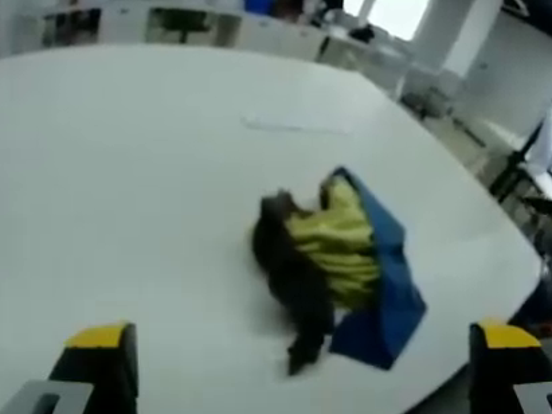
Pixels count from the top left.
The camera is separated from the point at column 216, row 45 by 2634mm.
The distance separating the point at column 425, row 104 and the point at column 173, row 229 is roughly 3465mm.
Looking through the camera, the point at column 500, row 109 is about 3594mm away.
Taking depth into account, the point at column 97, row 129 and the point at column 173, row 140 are 160mm apart.
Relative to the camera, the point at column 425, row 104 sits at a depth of 2949mm.
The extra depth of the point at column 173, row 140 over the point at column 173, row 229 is 131mm.
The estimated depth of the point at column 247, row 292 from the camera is 319mm.
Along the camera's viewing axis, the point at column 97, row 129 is 448mm out.
